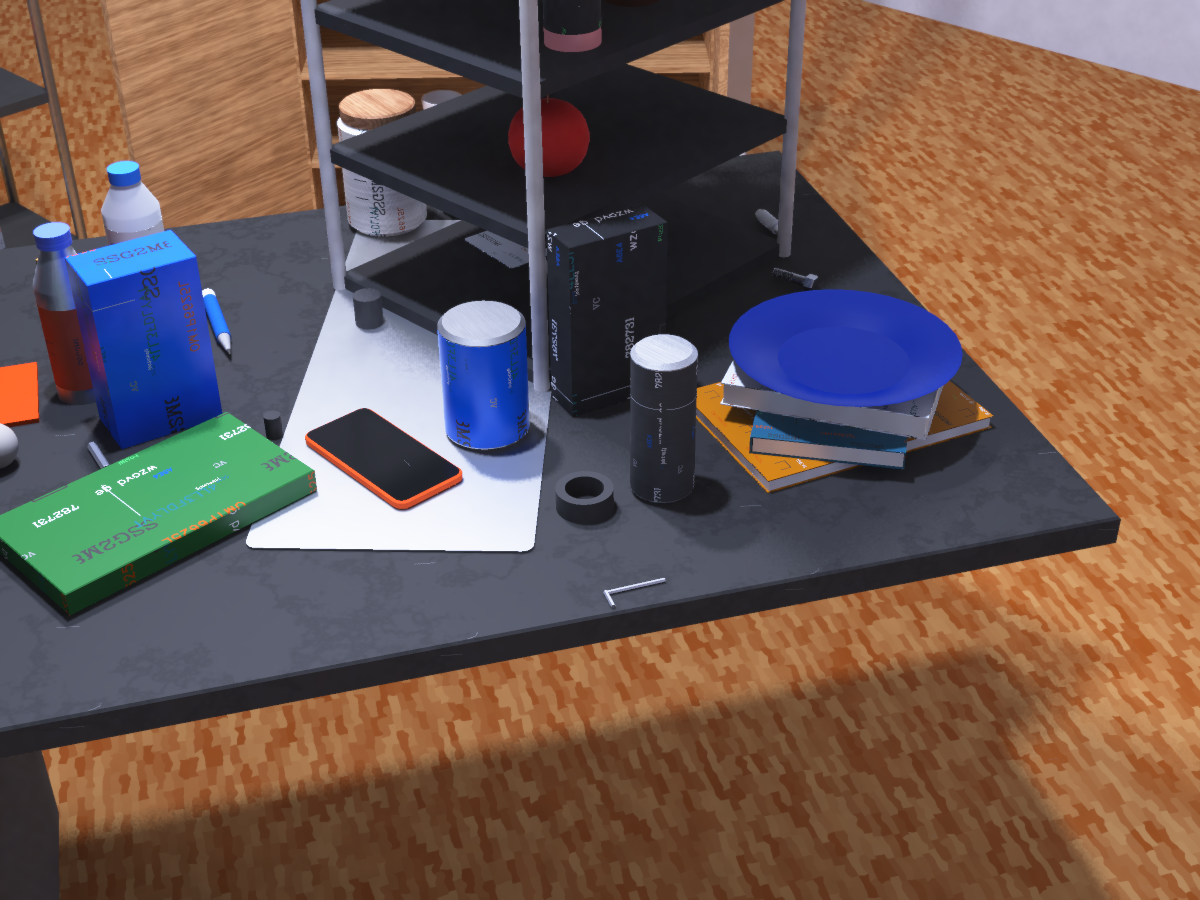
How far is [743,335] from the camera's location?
55.75 inches

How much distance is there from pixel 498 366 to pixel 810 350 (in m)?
0.280

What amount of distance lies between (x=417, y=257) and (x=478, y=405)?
35.1 centimetres

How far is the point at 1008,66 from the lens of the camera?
441.1 cm

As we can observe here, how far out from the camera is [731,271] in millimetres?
1626

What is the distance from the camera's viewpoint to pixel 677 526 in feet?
4.259

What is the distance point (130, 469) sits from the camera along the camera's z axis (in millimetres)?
1332

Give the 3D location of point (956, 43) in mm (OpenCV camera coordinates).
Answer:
(1006, -1148, 4562)

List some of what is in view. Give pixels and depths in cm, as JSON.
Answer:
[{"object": "can", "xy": [663, 418], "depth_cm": 127.2}]

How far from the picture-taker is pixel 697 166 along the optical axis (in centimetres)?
151.7

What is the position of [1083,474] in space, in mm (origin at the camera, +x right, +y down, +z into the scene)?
(839, 43, 2803)

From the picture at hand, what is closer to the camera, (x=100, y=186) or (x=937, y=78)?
(x=100, y=186)

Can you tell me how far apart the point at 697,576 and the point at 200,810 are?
3.861ft

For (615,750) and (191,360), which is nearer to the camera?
(191,360)

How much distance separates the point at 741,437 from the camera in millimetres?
1381

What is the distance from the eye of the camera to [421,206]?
5.682 feet

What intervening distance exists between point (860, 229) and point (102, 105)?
2.036 m
